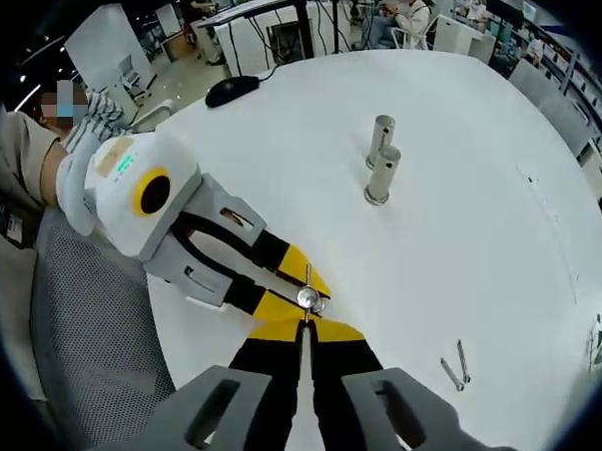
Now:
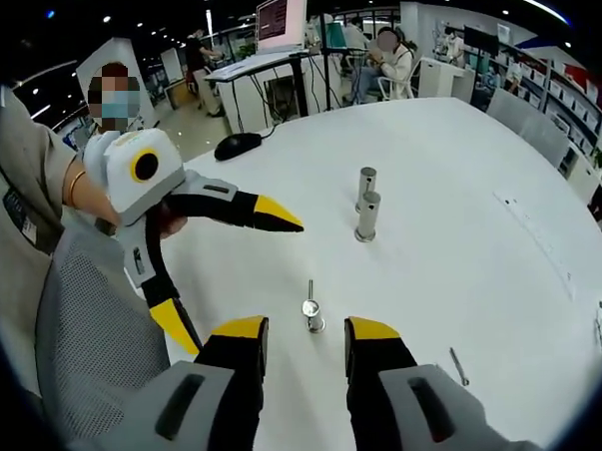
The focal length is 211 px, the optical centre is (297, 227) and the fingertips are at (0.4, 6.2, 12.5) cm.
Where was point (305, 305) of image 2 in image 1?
[302, 294]
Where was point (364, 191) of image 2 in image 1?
[379, 143]
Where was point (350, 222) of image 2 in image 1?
[360, 177]
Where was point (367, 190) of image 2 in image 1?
[383, 143]
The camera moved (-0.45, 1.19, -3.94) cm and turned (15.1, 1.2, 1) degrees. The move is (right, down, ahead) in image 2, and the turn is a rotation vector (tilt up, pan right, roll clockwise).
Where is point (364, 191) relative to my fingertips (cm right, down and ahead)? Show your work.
In image 1: (379, 143)
Lens distortion: too large to triangulate
Estimated depth ≈ 24.6 cm
Right of the camera ≈ 8.3 cm
Down from the camera ≈ -4.4 cm
Offset = (right, down, depth) − fingertips = (8.3, -4.4, 24.6) − (0.4, 6.2, 12.5) = (7.9, -10.6, 12.1) cm
Between the fingers? no
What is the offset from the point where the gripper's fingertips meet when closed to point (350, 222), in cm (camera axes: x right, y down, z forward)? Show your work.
In image 1: (360, 177)
Lens distortion: too large to triangulate
Estimated depth ≈ 26.9 cm
Right of the camera ≈ 7.0 cm
Down from the camera ≈ -0.7 cm
Offset = (right, down, depth) − fingertips = (7.0, -0.7, 26.9) − (0.4, 6.2, 12.5) = (6.6, -6.9, 14.4) cm
Between the fingers? no
